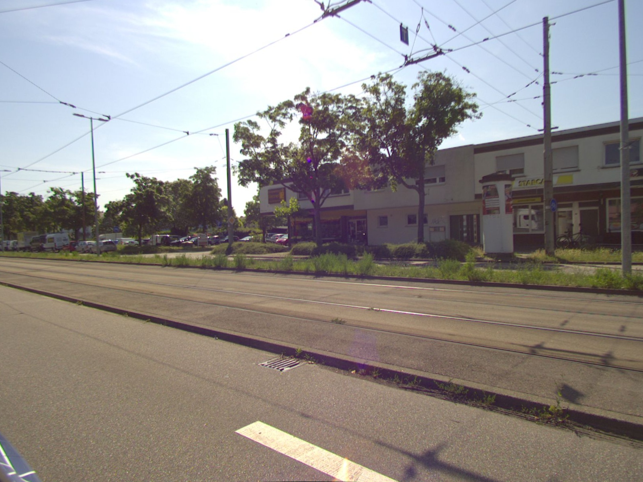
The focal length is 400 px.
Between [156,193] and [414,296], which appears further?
[156,193]

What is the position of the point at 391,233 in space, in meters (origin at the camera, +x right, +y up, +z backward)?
(5.88, 0.66, -33.97)

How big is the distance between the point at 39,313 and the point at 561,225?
99.4ft

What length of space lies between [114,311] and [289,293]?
4.05 metres

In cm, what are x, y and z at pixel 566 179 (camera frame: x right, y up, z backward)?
(1450, 354, -2414)

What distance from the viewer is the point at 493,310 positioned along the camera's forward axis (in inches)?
286

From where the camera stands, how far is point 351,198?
3422 cm

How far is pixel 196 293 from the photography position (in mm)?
10801

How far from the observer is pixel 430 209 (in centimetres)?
3165

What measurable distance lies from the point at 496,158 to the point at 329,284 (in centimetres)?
1974

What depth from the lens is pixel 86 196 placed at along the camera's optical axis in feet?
196

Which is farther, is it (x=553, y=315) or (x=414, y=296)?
(x=414, y=296)

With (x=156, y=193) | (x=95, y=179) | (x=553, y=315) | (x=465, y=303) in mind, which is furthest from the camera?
(x=156, y=193)

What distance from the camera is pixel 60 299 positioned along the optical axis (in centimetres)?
1101

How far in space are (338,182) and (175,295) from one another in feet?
55.2

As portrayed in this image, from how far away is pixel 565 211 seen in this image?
28.6 metres

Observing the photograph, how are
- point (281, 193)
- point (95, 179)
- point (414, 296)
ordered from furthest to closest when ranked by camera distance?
point (281, 193) > point (95, 179) > point (414, 296)

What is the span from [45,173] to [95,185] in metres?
5.60

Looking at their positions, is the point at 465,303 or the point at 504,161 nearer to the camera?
the point at 465,303

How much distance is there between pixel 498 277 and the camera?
1054 cm

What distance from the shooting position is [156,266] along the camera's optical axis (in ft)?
69.1

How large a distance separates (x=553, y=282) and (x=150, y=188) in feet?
148

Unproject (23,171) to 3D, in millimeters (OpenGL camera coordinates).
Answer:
(-16837, 3816, -22296)
